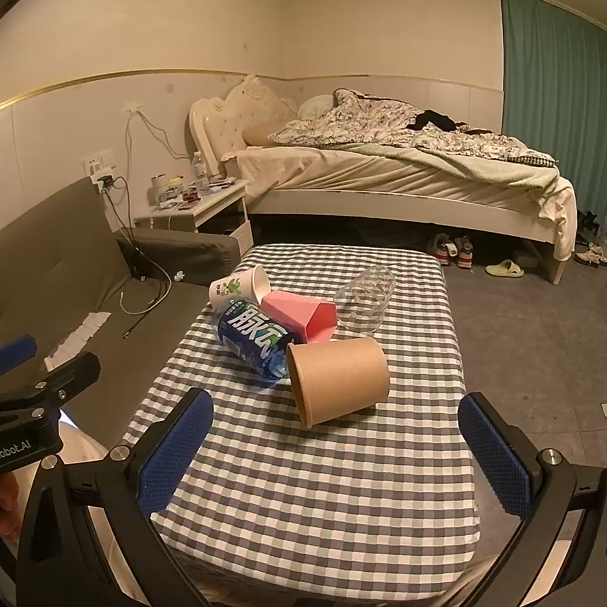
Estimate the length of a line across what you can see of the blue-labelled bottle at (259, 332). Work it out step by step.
Physical span ≈ 5.7 cm
Endpoints: (241, 357), (270, 318)
Span in pixels = √((270 - 241)² + (357 - 318)²) = 49 px
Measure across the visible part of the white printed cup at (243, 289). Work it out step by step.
Physical span ≈ 9.9 cm
Endpoints: (209, 302), (269, 281)
Span in pixels = √((269 - 209)² + (302 - 281)²) = 64 px
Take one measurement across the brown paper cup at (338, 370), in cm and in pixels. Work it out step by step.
Physical span ≈ 7.2 cm
Endpoints: (331, 341), (348, 413)
Span in pixels = √((348 - 331)² + (413 - 341)²) = 74 px
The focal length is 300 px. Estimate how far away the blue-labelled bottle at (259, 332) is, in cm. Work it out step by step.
Distance from the camera = focal length · physical span / span in pixels = 300 · 5.7 / 49 = 34.9 cm
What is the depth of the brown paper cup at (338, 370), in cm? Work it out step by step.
Distance from the camera = focal length · physical span / span in pixels = 300 · 7.2 / 74 = 29.2 cm
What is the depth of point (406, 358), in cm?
37.1
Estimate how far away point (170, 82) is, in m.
1.024
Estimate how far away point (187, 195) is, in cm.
116.0
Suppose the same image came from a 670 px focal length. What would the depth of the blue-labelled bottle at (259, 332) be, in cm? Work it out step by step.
Distance from the camera = focal length · physical span / span in pixels = 670 · 5.7 / 49 = 77.9 cm
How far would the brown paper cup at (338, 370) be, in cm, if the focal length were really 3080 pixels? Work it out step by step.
Distance from the camera = focal length · physical span / span in pixels = 3080 · 7.2 / 74 = 299.7 cm
